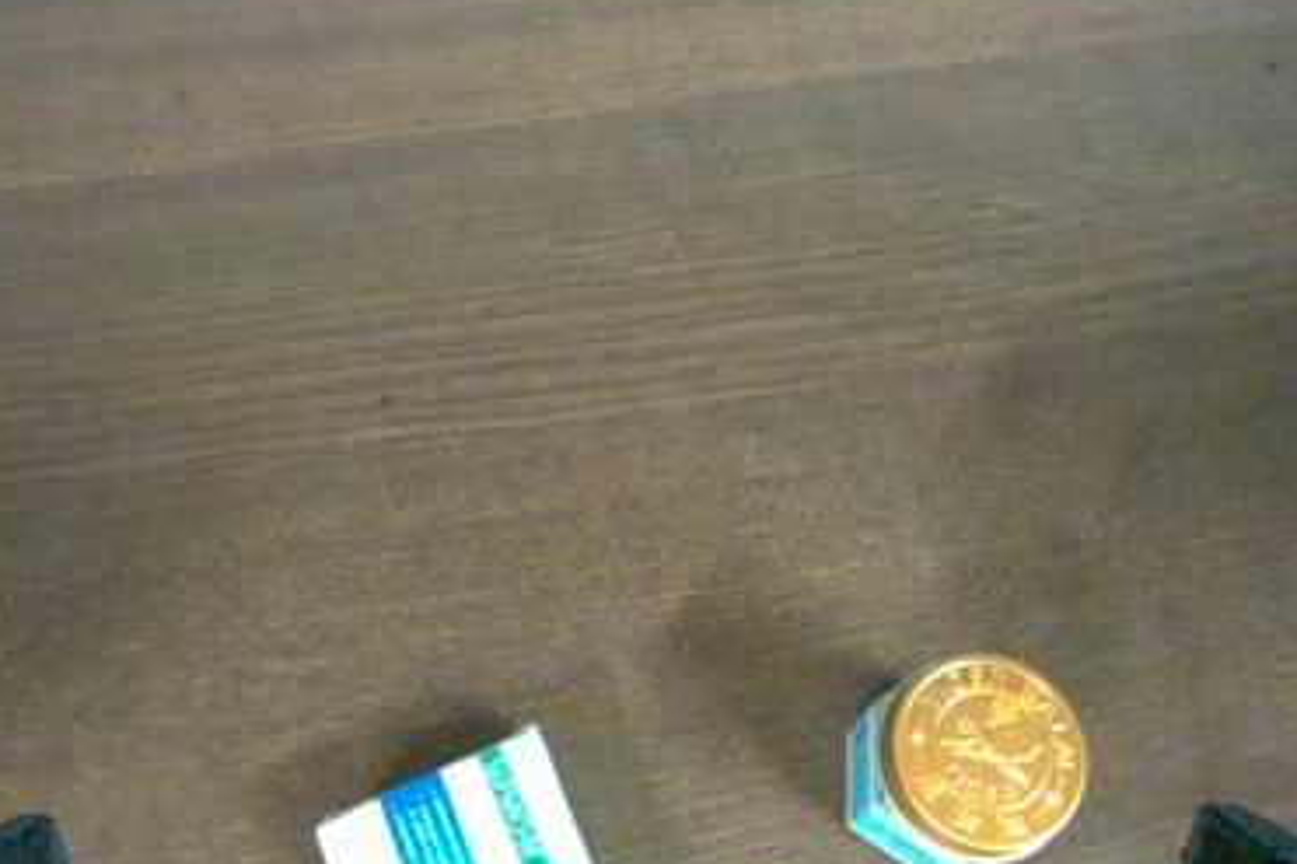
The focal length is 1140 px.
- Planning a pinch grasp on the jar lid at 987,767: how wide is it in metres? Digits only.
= 0.040
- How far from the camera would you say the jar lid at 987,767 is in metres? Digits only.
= 0.222
